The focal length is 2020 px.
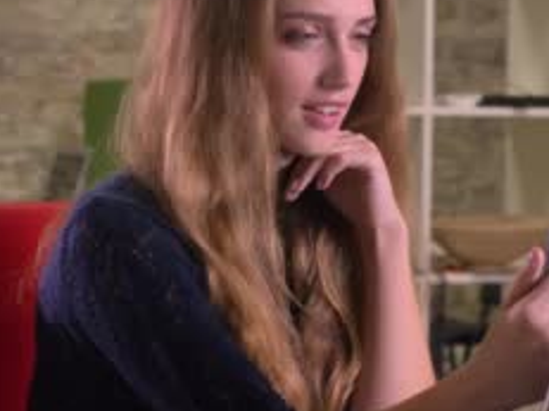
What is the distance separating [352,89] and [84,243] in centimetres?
35

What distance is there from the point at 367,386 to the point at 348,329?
8cm

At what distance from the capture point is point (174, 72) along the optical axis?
2.14 metres

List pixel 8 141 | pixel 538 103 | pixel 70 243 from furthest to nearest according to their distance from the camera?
pixel 8 141
pixel 538 103
pixel 70 243

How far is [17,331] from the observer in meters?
2.29

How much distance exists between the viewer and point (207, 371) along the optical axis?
1860 mm

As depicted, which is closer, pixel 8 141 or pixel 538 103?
pixel 538 103

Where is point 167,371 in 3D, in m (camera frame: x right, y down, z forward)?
(-0.10, 0.16, 1.91)

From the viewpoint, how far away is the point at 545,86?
17.3 feet

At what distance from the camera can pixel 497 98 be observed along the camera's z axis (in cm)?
504

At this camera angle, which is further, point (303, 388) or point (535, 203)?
point (535, 203)

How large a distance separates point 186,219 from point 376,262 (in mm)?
326

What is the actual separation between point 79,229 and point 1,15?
260 inches

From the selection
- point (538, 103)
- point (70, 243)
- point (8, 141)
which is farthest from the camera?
point (8, 141)

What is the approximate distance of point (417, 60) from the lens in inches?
195

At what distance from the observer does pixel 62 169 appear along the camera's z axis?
28.2 ft

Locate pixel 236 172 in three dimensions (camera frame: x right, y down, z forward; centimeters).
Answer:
(-4, -3, 211)

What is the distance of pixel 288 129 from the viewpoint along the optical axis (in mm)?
2164

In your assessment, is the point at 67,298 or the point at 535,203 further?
the point at 535,203

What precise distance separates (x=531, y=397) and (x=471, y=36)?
24.2 ft

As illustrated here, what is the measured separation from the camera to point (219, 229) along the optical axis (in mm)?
2074

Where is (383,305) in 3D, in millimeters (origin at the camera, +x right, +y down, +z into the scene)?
(122, 112, 2262)

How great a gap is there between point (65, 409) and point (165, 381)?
22 centimetres
